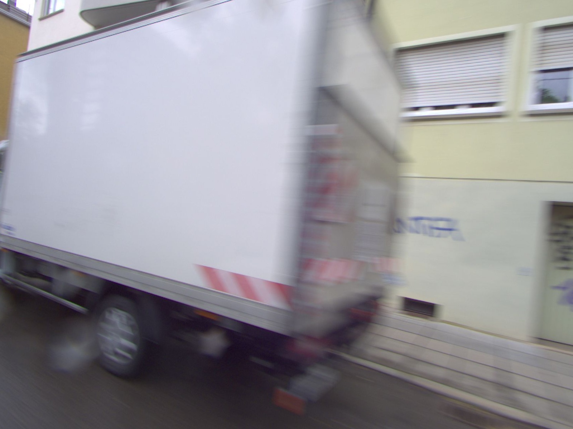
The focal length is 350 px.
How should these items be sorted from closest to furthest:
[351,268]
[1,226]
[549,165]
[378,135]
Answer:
[351,268] → [378,135] → [1,226] → [549,165]

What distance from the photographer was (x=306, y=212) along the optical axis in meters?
2.16

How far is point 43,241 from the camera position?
3.70m

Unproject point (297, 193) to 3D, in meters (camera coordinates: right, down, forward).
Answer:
(0.07, -0.13, 2.20)

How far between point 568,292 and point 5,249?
8.22m

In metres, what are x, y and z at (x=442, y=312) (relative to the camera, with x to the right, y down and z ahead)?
(2.86, 1.73, 6.42)

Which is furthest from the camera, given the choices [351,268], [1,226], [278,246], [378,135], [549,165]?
[549,165]

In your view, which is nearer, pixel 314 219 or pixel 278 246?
pixel 314 219

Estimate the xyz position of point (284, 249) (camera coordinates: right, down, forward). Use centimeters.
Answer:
(-1, 21, 222)

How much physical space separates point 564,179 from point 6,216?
8012 mm

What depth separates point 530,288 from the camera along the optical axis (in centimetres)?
580

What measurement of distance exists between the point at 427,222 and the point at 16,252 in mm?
6371

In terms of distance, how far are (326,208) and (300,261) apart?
0.34 m

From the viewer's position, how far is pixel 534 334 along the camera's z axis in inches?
228

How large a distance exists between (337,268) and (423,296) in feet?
16.0

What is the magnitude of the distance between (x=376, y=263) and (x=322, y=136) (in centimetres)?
144

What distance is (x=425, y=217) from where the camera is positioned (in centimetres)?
674

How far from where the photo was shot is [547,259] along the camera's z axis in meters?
6.06

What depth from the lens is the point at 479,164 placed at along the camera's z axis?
20.9 ft

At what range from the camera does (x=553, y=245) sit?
6.02 meters

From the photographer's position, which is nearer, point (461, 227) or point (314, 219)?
point (314, 219)

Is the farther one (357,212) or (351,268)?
(351,268)

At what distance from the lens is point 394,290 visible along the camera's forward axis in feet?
11.4
